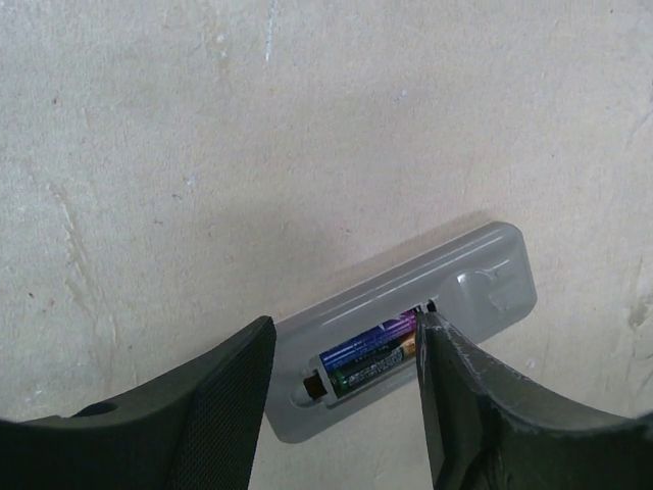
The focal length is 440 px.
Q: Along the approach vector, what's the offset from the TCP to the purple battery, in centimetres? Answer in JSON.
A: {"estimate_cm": 1.4}
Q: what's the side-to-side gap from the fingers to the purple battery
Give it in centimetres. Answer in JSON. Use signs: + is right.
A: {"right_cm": 1.7}
